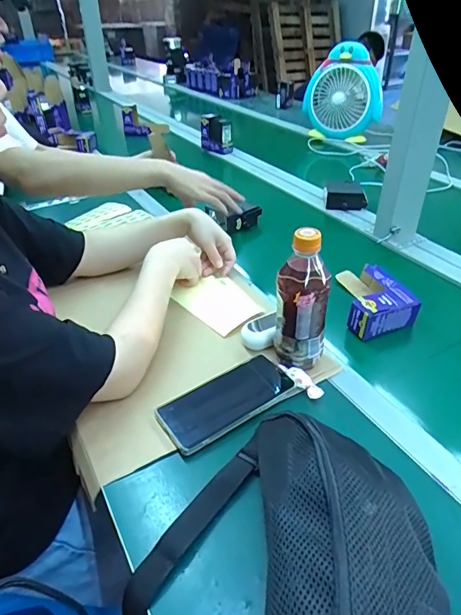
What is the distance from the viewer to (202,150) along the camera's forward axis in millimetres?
1367

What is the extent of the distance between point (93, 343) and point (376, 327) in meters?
0.386

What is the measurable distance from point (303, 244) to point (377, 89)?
109.1 centimetres

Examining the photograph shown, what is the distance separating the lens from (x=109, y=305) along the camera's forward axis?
2.397 ft

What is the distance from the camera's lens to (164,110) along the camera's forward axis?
2.354 metres

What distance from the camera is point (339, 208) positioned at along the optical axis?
3.235 ft

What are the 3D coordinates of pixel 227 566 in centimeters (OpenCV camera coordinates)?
(-0.2, 23.1, 39.1)

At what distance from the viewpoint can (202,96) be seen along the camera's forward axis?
88.44 inches

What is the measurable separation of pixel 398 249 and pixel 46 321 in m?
0.664

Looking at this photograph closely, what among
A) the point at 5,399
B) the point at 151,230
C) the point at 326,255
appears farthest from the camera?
the point at 326,255

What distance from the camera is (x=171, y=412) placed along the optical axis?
512 mm

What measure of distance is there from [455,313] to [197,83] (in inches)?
73.22

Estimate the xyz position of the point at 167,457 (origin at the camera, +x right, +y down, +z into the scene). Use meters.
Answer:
(-0.069, 0.164, 0.477)

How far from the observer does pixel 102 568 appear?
0.634 metres

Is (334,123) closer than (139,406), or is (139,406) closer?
(139,406)

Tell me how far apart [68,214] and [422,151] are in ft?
2.624

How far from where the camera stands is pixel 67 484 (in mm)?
532

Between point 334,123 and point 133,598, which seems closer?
point 133,598

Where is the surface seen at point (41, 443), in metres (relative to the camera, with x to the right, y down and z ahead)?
(-0.211, 0.151, 0.486)

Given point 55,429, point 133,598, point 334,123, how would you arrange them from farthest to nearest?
point 334,123
point 55,429
point 133,598

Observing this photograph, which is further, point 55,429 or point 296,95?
point 296,95

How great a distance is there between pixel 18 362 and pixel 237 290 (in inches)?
16.02

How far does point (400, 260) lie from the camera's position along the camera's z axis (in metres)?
0.873
